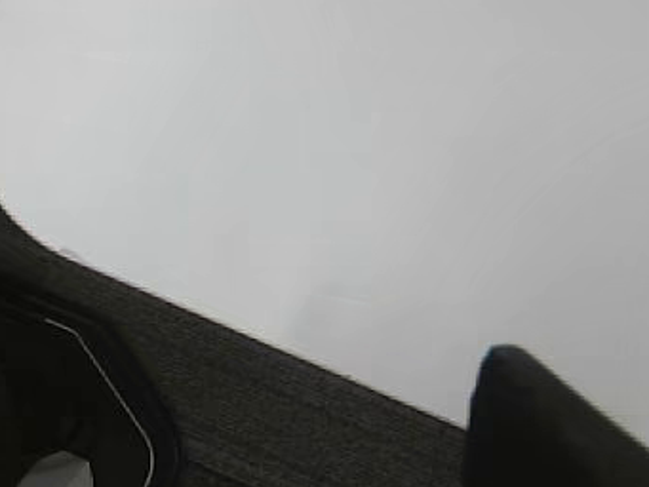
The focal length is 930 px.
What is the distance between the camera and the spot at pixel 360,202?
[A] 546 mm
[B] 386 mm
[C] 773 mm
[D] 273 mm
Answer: [D] 273 mm
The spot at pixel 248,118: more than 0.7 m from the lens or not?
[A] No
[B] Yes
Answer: [A] No
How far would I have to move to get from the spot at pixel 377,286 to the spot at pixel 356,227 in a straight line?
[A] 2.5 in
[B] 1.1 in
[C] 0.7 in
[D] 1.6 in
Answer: [C] 0.7 in
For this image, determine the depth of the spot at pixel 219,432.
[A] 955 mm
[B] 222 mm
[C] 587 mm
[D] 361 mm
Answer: [A] 955 mm
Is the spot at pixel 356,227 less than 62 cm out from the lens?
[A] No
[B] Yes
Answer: [B] Yes
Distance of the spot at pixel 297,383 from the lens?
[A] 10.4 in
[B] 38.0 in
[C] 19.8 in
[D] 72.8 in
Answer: [B] 38.0 in
